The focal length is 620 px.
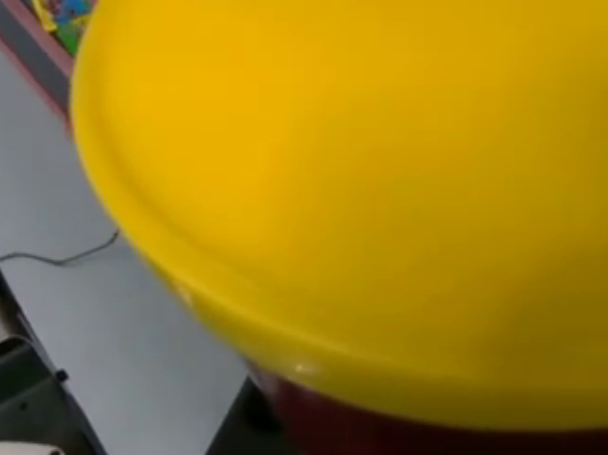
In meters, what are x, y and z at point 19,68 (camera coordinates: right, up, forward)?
(-0.762, 0.429, 1.874)

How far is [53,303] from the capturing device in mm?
1494

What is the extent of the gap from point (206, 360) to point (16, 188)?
2.353 ft

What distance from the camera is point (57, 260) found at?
5.096ft

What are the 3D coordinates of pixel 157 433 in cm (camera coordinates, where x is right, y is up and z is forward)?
(-28.3, -40.6, 124.9)

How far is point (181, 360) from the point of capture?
1328 mm

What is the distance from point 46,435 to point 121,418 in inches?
33.56

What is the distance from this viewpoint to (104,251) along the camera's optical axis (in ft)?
5.065

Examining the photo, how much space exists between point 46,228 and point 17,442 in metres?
1.191

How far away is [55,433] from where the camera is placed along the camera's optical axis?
0.485 metres

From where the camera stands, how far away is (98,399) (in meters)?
1.325

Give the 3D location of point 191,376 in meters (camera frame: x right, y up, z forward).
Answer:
(-0.226, -0.308, 1.300)

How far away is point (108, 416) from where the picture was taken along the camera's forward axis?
129.8 cm

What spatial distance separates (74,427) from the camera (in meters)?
0.489

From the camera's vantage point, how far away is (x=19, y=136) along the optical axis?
1.768 metres
